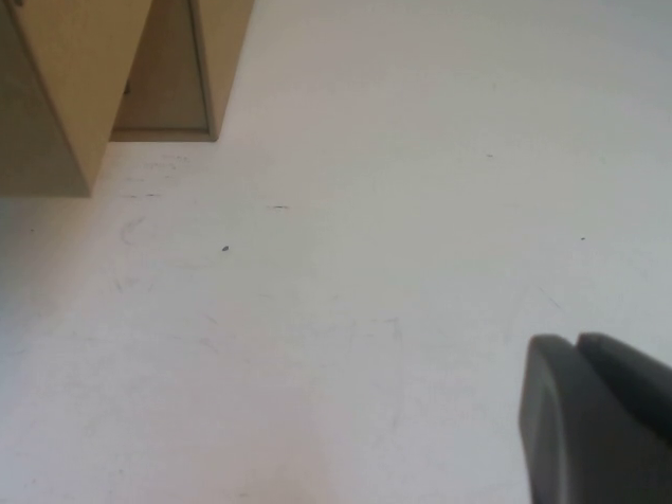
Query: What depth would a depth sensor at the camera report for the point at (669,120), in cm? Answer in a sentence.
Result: It's roughly 45.2 cm from the lens.
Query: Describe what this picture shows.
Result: A scuffed white surface is seen from above, with part of a tan, box-like structure at the top left and dark gripper fingers at the bottom right.
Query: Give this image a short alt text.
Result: Scuffed white surface beside a tan box-like structure
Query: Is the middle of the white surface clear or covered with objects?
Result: It is clear of objects, with only some small marks and scuffs.
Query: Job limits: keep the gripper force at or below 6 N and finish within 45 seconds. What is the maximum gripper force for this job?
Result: 6 N
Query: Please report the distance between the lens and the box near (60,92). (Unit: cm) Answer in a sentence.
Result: I'd say 19.3 cm.
